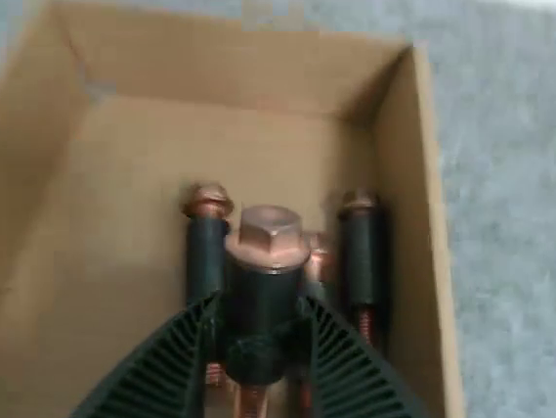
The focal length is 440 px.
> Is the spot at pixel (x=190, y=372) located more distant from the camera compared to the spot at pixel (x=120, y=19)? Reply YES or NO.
NO
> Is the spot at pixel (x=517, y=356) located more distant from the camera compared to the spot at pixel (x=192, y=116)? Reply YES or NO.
NO
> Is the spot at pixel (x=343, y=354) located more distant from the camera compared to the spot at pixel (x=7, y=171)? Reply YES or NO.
NO
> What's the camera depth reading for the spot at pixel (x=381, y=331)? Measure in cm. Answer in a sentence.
Along the camera's viewing axis, the spot at pixel (x=381, y=331) is 16.0 cm out.
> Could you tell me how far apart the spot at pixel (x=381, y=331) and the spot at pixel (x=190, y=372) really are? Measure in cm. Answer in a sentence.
The direct distance between the spot at pixel (x=381, y=331) and the spot at pixel (x=190, y=372) works out to 9.0 cm.
